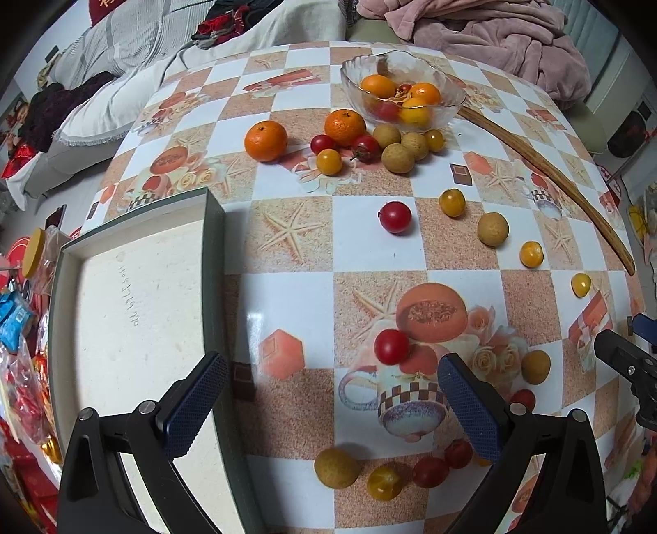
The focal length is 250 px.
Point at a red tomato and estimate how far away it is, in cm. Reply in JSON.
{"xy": [391, 346], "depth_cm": 13.9}
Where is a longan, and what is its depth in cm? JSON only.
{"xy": [337, 468], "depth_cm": 11.5}
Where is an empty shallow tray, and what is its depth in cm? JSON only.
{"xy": [122, 311], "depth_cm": 16.2}
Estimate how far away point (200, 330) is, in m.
0.159
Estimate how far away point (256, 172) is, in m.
0.203
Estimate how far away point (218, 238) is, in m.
0.168
